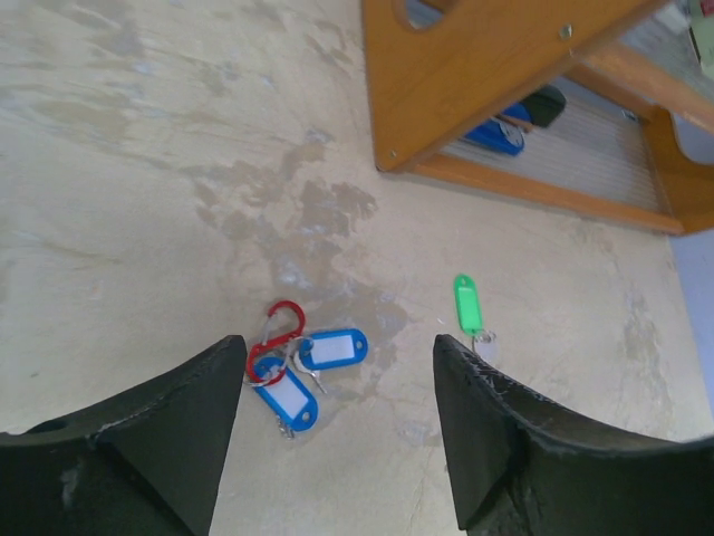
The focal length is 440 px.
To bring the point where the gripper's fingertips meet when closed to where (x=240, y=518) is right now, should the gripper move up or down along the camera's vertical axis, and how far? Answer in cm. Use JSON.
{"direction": "down", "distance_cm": 10.1}

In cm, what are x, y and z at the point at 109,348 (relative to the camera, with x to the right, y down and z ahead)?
(-12.0, 3.7, 20.4)

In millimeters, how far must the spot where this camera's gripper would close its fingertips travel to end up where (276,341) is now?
104

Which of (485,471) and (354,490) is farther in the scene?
(354,490)

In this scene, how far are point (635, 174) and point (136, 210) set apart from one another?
0.598 metres

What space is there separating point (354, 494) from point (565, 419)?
21.3 centimetres

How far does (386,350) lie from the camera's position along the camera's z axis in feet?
0.959

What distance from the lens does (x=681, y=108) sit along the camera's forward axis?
0.258 meters

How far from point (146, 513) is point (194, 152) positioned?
21.4 centimetres

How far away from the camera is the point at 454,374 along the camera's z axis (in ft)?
0.368

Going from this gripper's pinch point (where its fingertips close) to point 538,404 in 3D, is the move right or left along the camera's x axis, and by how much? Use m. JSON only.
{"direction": "right", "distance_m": 0.043}

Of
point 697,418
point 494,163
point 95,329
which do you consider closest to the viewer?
point 95,329

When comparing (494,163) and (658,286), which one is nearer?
(494,163)

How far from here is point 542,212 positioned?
1.425 feet

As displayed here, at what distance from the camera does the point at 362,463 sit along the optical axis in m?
0.264

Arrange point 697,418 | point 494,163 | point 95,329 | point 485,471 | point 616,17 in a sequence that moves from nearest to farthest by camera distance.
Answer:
point 485,471 < point 616,17 < point 95,329 < point 494,163 < point 697,418

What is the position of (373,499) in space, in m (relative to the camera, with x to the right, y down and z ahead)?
(0.006, 0.139, 0.263)

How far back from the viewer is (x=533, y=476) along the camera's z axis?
0.064m

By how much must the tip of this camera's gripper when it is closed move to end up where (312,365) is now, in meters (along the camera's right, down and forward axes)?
(-0.021, 0.031, 0.109)

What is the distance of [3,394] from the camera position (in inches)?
7.08

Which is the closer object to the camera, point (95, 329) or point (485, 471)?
point (485, 471)

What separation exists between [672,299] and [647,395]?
0.529ft

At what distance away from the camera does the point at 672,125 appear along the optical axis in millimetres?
583

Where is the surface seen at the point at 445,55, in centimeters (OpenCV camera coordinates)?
(5.1, -13.3, 26.5)

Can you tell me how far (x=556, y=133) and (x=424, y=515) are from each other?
0.406 meters

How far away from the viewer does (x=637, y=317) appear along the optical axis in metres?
0.496

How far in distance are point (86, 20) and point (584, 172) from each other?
48.1 cm
